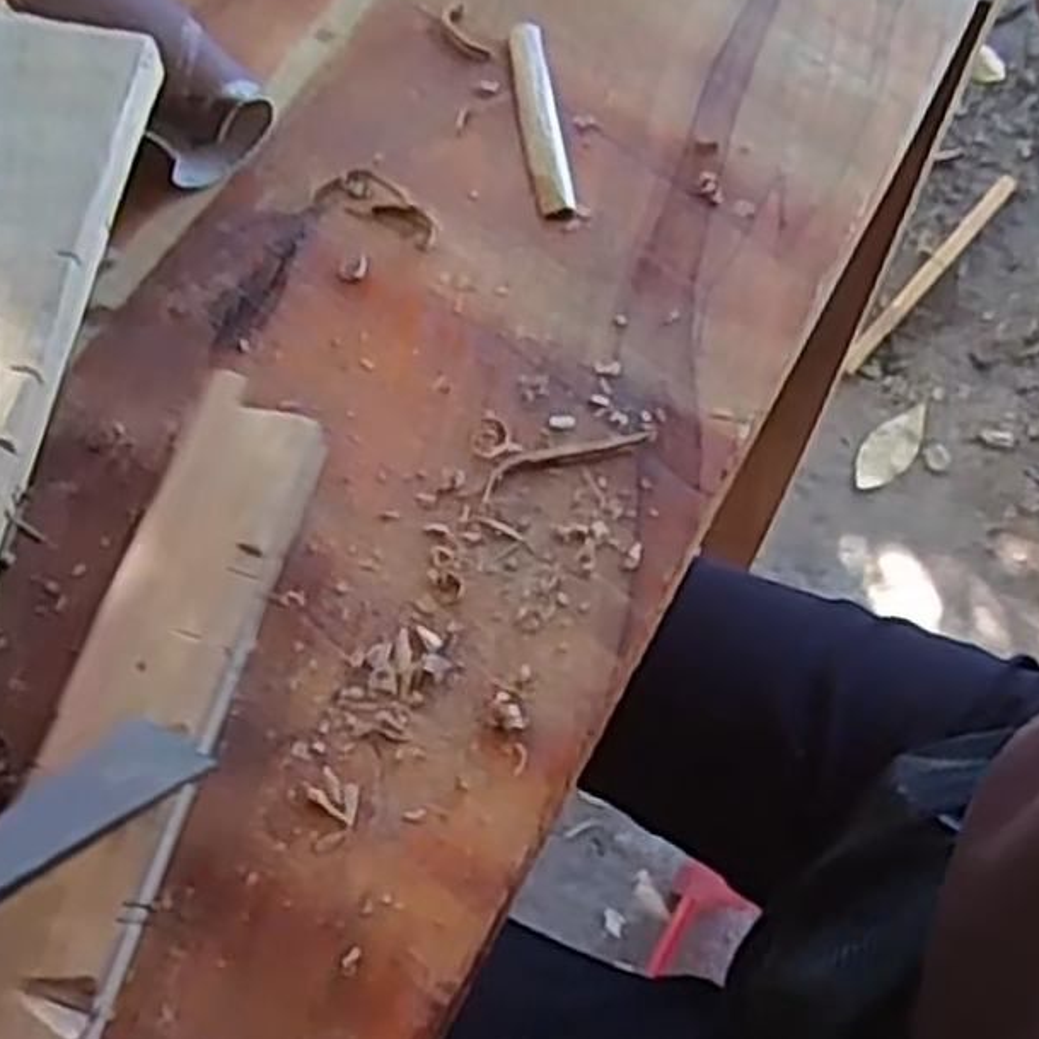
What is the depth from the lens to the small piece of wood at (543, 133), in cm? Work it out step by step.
Opposite edges: (520, 22), (560, 221)
Physical size parallel to the image plane ≈ 6.8 cm
Size in the image = √((560 − 520)² + (221 − 22)²) = 203 px
Focal length ≈ 1290 px
Distance = focal length × physical size ÷ size in the image = 1290 × 6.8 ÷ 203 = 43.2 cm
